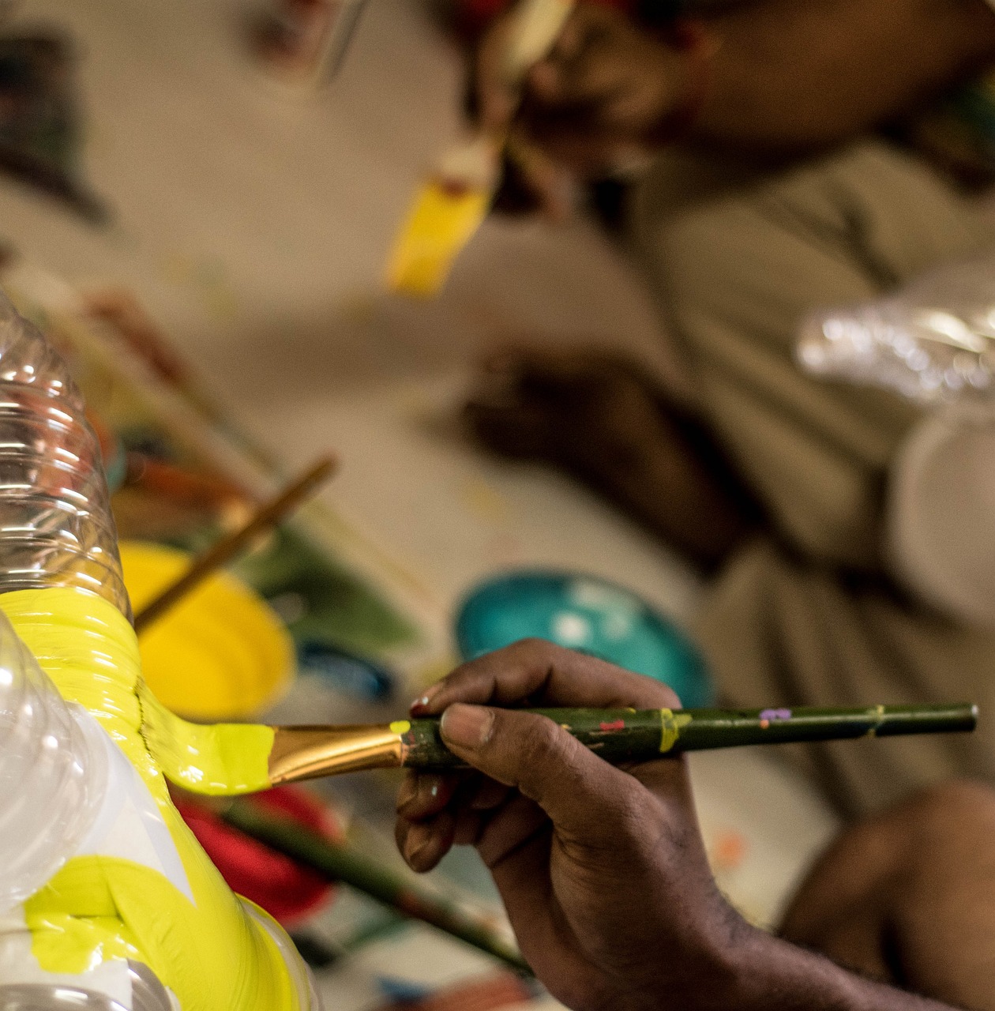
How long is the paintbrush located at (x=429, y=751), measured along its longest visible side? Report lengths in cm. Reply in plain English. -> End to end, the paintbrush located at (x=429, y=751) spans about 23.6 cm.
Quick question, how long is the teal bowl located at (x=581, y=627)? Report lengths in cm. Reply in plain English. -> Along its longest axis, the teal bowl located at (x=581, y=627) measures 11.6 cm.
